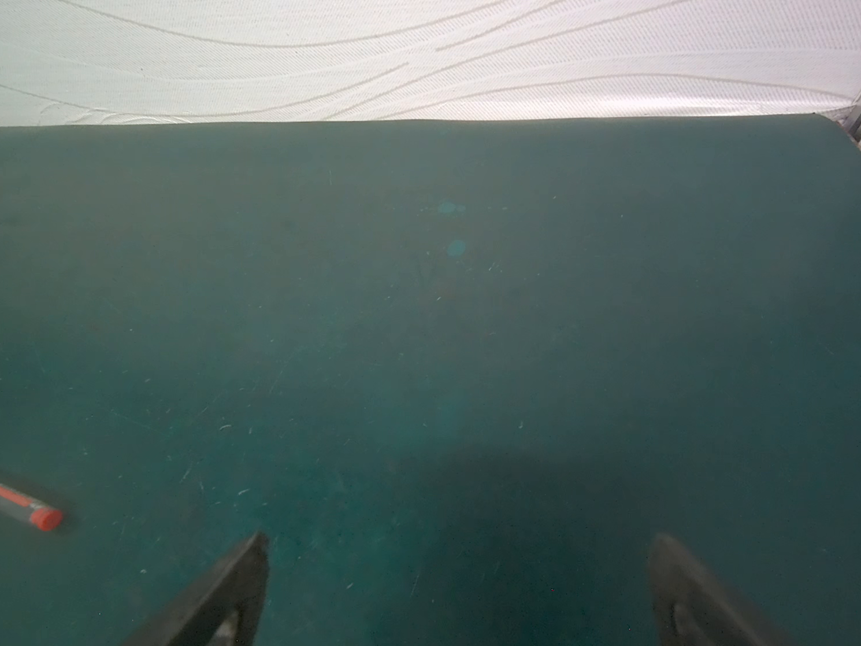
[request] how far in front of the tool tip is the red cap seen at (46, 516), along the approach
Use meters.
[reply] Roughly 0.062 m.
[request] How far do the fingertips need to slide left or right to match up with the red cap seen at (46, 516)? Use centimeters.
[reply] 18.6 cm left, more or less.
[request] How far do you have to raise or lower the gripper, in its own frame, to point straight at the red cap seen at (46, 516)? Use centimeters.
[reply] It's 6.0 cm down in the gripper's frame.
